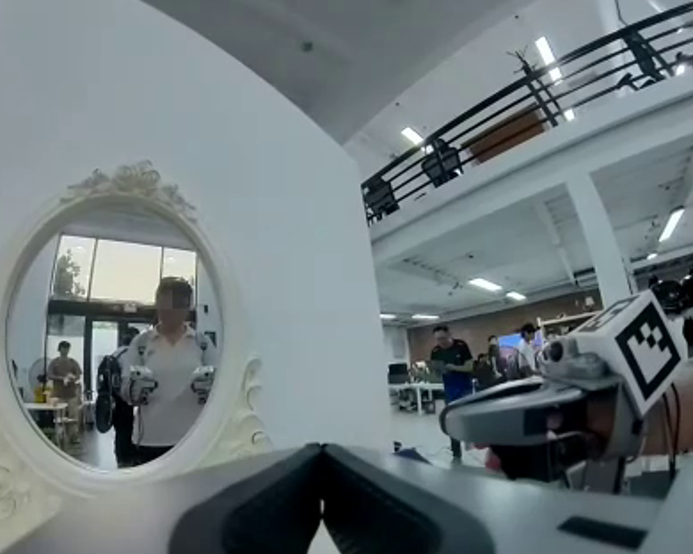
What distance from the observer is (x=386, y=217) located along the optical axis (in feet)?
10.13

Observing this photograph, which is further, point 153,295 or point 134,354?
point 153,295

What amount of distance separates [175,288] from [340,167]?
822 millimetres

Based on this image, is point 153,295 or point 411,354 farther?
point 411,354

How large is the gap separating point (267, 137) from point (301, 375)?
760mm

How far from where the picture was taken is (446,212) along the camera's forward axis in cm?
262.7

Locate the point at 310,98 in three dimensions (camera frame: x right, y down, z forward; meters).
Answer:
(-0.496, -2.747, 3.760)

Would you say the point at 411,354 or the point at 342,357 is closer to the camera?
the point at 342,357

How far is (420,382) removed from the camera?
538.8 cm

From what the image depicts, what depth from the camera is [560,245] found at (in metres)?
3.21

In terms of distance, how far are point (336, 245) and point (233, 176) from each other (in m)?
0.40

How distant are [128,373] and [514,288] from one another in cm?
645.5

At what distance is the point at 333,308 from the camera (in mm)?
820

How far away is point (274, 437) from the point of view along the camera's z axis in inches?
21.45

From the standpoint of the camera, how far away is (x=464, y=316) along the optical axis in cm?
575.5

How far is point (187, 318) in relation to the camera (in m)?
0.52

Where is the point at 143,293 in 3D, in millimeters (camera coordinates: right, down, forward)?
(-437, 27, 484)

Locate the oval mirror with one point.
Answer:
(127,324)
